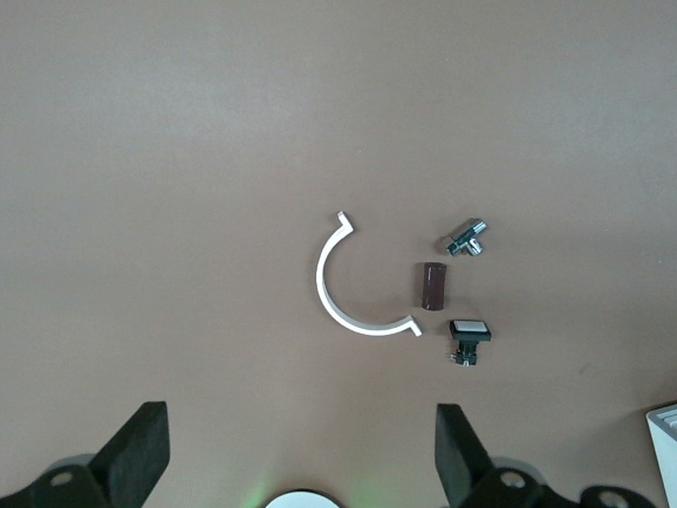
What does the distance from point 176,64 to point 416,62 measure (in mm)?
307

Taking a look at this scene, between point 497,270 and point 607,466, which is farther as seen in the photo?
point 607,466

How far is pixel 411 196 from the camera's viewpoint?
0.606 meters

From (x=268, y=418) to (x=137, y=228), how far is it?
0.339 metres

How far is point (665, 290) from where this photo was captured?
2.034 ft

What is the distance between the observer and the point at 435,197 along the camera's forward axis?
60.5 cm

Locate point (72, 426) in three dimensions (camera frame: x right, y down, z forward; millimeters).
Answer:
(-419, 272, 699)

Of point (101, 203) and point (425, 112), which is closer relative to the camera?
point (425, 112)

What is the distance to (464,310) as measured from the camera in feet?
2.086

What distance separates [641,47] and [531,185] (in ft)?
0.670

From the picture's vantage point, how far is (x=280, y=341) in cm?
65.6

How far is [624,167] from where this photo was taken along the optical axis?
0.589 m

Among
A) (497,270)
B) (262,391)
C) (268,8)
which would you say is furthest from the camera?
(262,391)

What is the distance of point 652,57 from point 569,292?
307 millimetres

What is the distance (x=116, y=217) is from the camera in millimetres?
626

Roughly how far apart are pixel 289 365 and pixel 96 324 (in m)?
0.293

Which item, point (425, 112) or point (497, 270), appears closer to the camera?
point (425, 112)

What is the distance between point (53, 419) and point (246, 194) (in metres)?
0.478

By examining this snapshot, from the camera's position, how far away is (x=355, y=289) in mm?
635

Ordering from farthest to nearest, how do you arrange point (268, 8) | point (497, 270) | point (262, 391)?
point (262, 391) > point (497, 270) > point (268, 8)

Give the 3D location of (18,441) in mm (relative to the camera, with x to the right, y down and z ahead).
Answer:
(-513, 301, 708)

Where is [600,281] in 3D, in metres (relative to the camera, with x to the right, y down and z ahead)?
(0.357, 0.038, 0.620)

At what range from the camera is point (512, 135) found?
1.919ft
